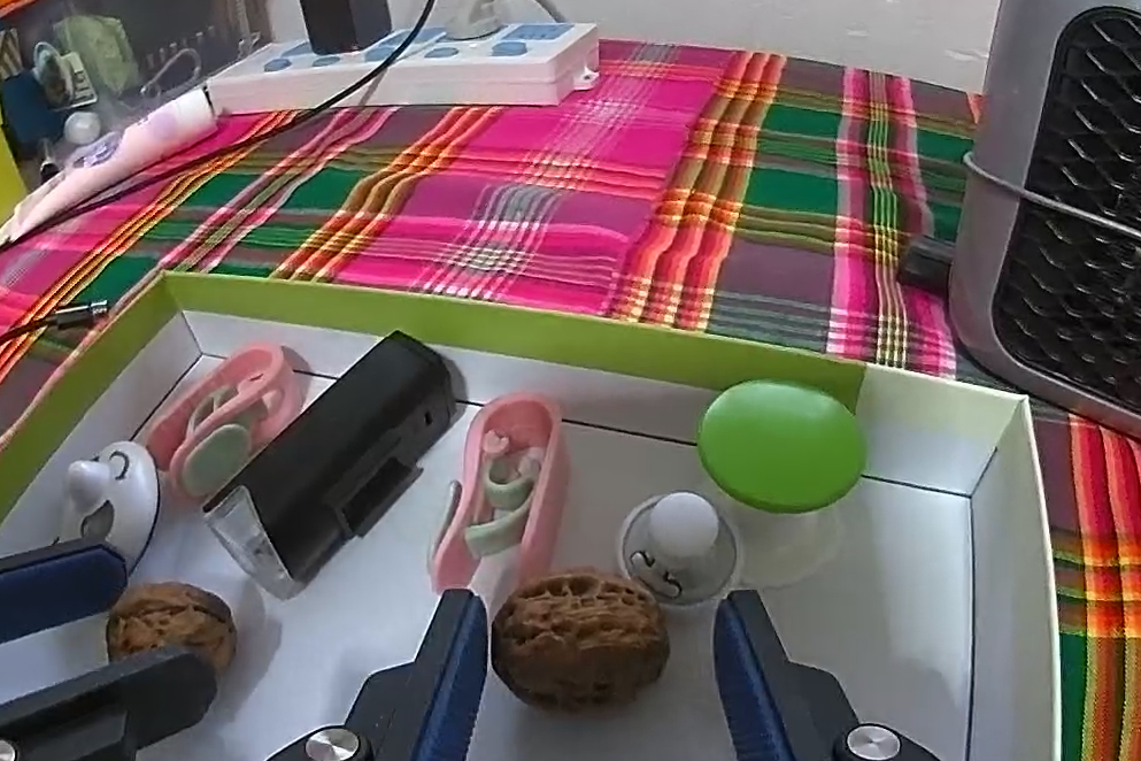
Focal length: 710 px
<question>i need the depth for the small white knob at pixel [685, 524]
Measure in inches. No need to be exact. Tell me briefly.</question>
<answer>From the lens, the small white knob at pixel [685, 524] is about 5 in away.</answer>
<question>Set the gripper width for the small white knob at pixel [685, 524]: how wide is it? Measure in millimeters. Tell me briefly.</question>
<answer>The real-world width of the small white knob at pixel [685, 524] is close to 13 mm.</answer>
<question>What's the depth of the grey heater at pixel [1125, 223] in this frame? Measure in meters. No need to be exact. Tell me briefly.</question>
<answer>The grey heater at pixel [1125, 223] has a depth from the camera of 0.13 m.</answer>
